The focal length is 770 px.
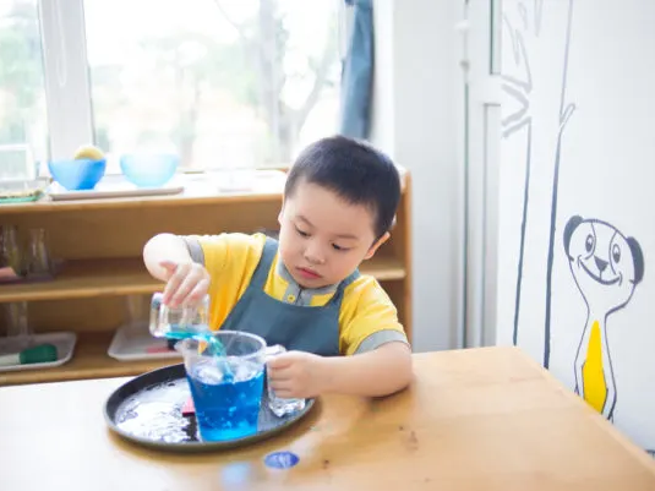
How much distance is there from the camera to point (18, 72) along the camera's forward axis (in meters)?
2.72

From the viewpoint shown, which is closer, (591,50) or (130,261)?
(591,50)

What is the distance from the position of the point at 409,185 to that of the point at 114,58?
1.21 m

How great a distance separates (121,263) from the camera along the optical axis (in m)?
2.54

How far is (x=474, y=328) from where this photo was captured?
8.13 ft

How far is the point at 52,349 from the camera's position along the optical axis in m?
2.35

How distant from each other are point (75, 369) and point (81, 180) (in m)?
0.56

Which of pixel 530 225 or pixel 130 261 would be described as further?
pixel 130 261

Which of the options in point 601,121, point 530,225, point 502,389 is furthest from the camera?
point 530,225

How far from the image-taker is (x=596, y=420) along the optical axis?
3.06ft

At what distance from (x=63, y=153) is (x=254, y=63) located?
75 cm

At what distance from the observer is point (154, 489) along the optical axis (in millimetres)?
793

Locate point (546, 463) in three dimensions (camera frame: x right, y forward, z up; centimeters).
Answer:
(24, 83, -24)

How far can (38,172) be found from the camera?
2.66 meters

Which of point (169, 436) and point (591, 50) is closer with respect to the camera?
point (169, 436)

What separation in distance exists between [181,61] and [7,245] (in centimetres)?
89

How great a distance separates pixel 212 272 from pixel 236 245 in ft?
0.20

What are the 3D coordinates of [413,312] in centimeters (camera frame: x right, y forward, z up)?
(30, 266, -23)

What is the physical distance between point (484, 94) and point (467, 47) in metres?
0.21

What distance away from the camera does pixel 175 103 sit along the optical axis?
2.81 m

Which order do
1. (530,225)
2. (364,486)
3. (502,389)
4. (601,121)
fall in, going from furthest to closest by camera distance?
(530,225) > (601,121) > (502,389) > (364,486)

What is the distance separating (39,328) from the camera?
2609mm

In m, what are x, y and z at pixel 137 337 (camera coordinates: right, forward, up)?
(-0.62, 2.54, -0.30)
